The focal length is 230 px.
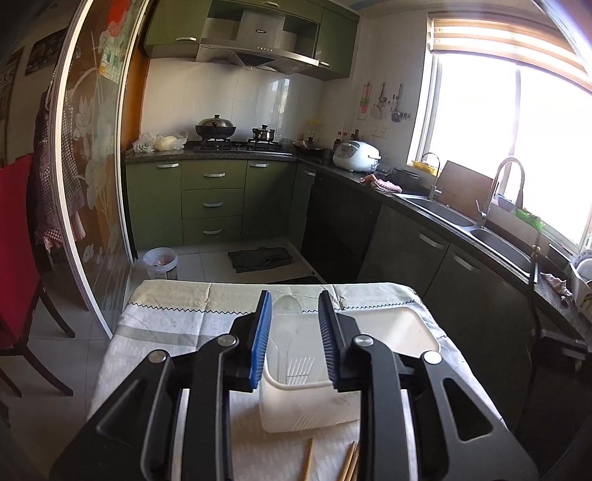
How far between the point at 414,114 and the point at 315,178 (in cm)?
90.3

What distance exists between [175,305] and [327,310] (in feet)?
1.105

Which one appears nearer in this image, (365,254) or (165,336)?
(165,336)

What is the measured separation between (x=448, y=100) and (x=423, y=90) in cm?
20.4

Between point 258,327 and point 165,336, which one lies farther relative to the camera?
point 165,336

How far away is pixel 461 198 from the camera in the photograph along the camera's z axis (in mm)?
1046

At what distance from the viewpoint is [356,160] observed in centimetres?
140.3

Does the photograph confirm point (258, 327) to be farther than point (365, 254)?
No

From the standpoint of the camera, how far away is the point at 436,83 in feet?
3.734

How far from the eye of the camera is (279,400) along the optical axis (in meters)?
0.125

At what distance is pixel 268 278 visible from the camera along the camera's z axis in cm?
160.8

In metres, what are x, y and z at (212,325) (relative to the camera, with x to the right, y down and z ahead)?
(-0.130, 0.131, 0.328)

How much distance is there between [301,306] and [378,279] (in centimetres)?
82.1

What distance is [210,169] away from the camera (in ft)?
4.727

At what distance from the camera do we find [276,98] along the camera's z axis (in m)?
1.862

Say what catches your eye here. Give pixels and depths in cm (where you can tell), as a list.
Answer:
- clear plastic spoon (287, 326)
- red chair (19, 259)
- white utensil holder (396, 329): 18.5 cm
- sink (492, 236)

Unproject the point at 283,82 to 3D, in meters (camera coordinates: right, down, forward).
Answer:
(-0.106, -1.535, 1.800)

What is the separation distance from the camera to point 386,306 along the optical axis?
1.410 ft
